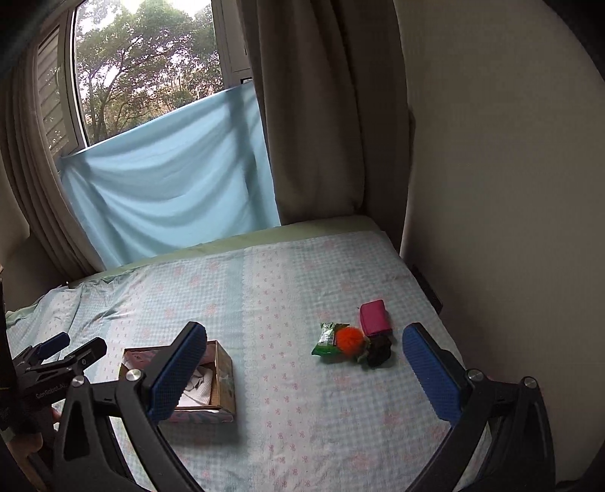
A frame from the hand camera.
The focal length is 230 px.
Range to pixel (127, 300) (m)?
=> 0.760 m.
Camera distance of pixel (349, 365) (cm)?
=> 51.2 cm.
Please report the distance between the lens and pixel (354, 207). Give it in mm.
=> 979 mm.
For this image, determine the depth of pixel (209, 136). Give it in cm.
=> 88.5 cm.
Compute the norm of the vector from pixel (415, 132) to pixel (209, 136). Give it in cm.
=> 87.1 cm.
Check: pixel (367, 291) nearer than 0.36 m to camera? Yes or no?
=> No.
